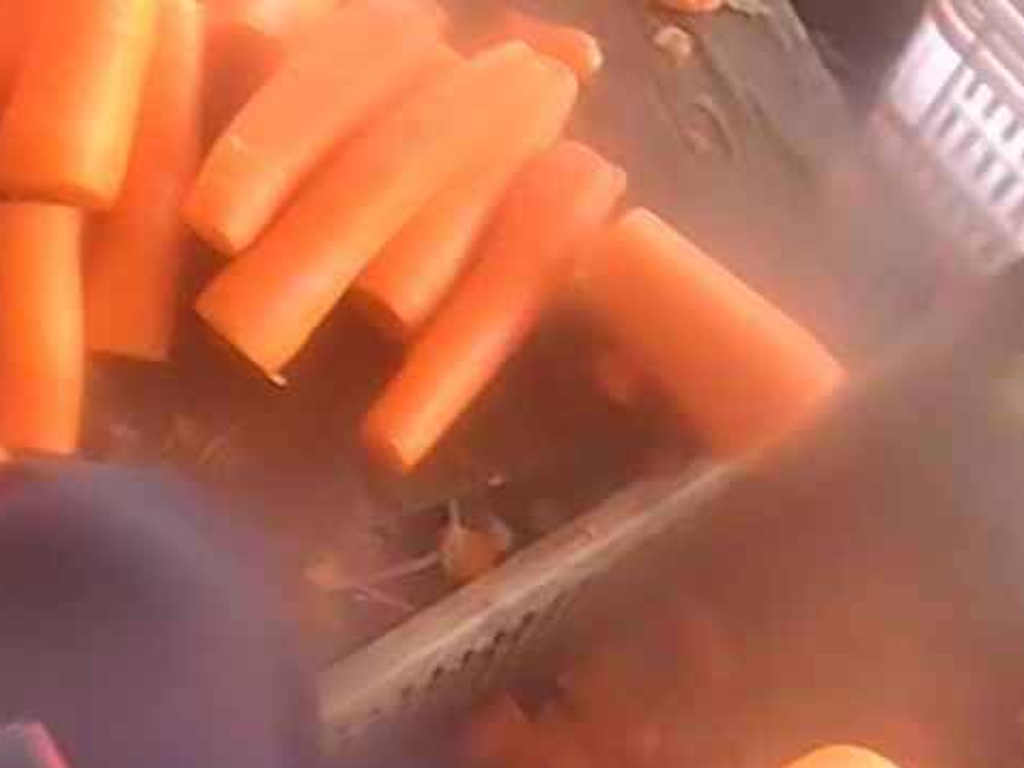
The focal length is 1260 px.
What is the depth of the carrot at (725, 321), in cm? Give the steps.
Opposite edges: (601, 232), (794, 425)
True size ≈ 11.4 cm
Size in the image = √((794 − 601)² + (425 − 232)²) = 273 px
Distance from the camera = focal length × true size / size in the image = 1260 × 11.4 / 273 = 52.6 cm
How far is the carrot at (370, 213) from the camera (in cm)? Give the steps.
Opposite edges: (228, 342), (525, 44)
True size ≈ 17.1 cm
Size in the image = √((525 − 228)² + (342 − 44)²) = 421 px
Distance from the camera = focal length × true size / size in the image = 1260 × 17.1 / 421 = 51.2 cm
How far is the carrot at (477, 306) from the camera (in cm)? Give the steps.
Opposite edges: (595, 152), (384, 460)
True size ≈ 15.7 cm
Size in the image = √((595 − 384)² + (460 − 152)²) = 373 px
Distance from the camera = focal length × true size / size in the image = 1260 × 15.7 / 373 = 53.0 cm
